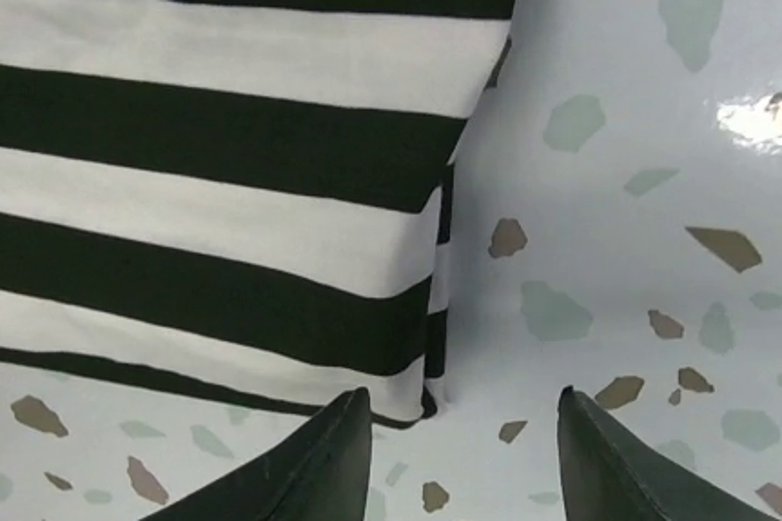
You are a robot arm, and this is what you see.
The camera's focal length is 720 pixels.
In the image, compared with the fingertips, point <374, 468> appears lower.
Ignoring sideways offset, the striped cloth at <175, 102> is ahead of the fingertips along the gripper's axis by 6.5 centimetres.
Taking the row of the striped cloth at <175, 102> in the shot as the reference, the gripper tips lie below it.
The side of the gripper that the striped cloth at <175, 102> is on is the left.
